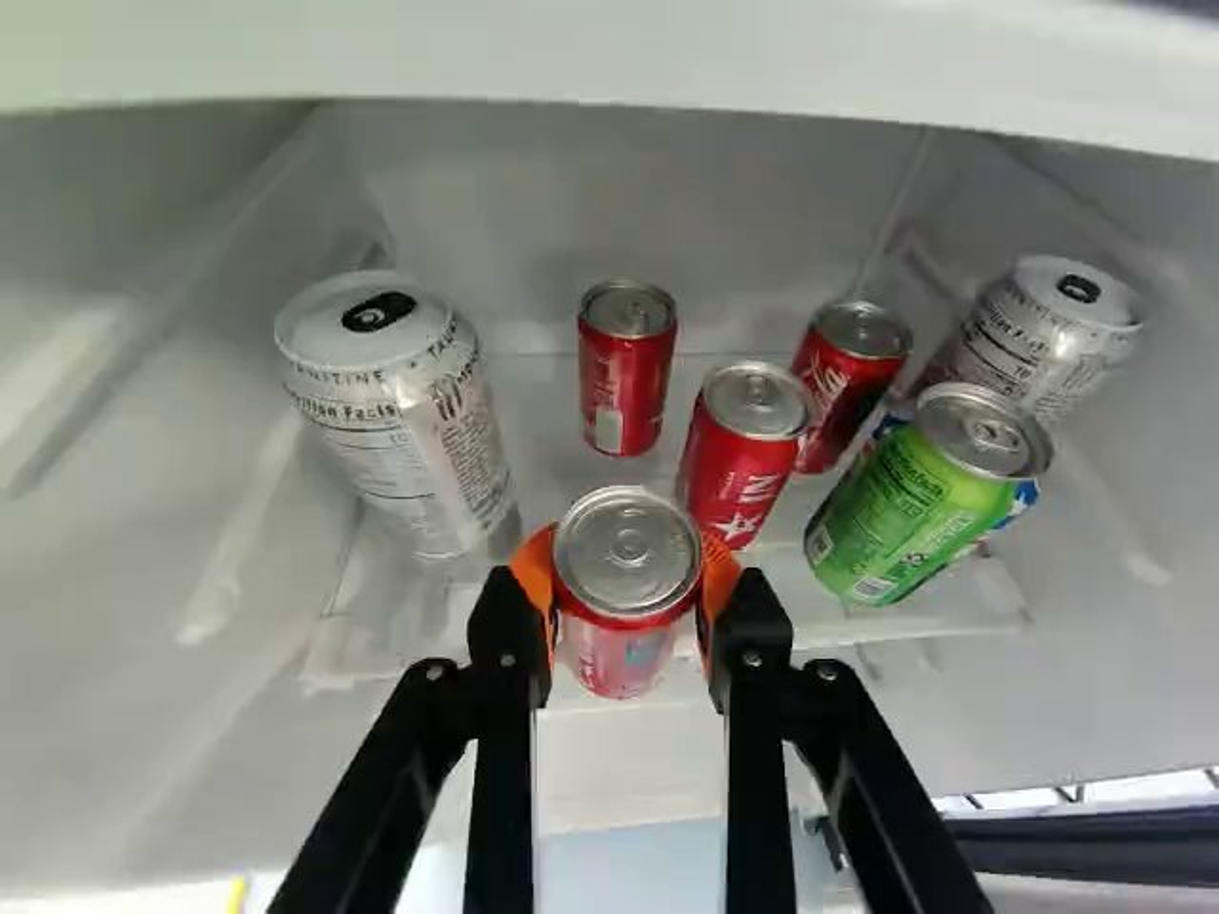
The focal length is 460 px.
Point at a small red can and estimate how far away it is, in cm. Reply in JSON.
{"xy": [852, 353], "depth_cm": 24.5}
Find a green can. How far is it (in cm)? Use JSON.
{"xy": [941, 480], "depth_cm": 18.0}
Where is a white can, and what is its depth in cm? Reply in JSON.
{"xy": [387, 376], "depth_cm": 14.2}
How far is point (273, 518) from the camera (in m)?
0.195
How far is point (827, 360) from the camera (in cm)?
25.2
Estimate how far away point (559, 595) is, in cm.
13.7
